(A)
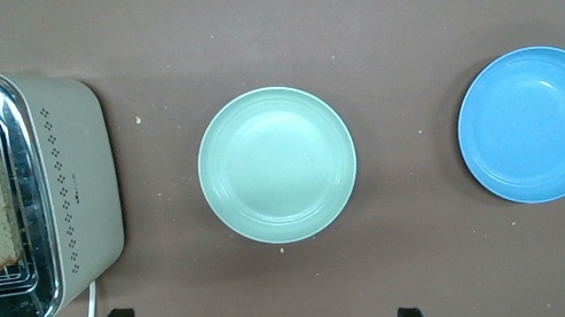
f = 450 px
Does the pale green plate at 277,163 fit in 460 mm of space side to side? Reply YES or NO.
YES.
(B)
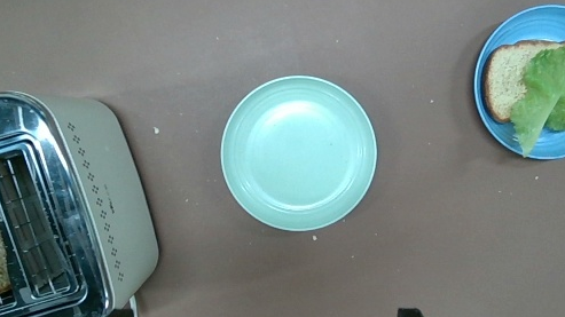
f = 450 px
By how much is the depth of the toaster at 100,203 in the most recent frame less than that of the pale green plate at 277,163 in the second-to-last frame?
134 mm.
